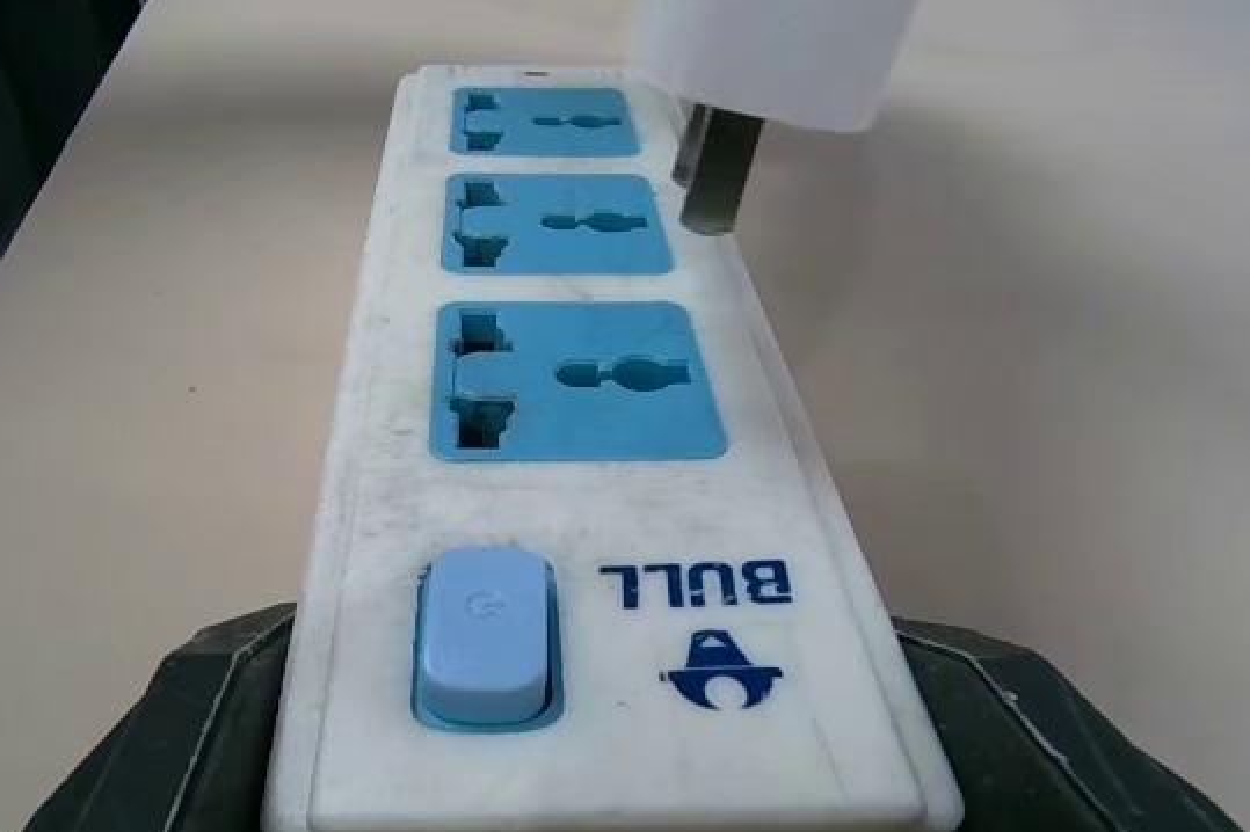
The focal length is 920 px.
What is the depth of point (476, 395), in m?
0.10
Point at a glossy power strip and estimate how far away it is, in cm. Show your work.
Location: (576, 462)
Edge pixels: (320, 499), (876, 591)
Apparent span = sqrt((876 - 320)**2 + (591 - 499)**2) = 564 px
True span ~ 5.2 cm
Distance from the camera = focal length * true span / apparent span = 920 * 5.2 / 564 = 8.5 cm
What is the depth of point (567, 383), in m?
0.11
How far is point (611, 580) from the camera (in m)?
0.08
